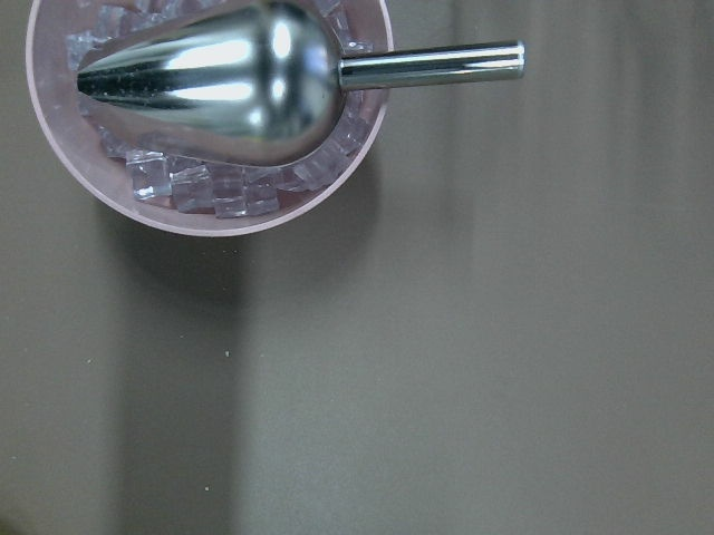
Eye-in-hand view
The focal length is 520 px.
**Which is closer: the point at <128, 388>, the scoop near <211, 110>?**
The scoop near <211, 110>.

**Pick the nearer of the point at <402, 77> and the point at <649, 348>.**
The point at <402, 77>.

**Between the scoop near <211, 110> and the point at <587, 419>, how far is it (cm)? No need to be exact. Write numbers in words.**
Thirty-four centimetres.

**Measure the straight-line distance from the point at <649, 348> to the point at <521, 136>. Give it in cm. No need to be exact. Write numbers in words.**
Nineteen centimetres.

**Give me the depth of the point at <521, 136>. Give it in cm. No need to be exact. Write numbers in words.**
Thirty-nine centimetres.

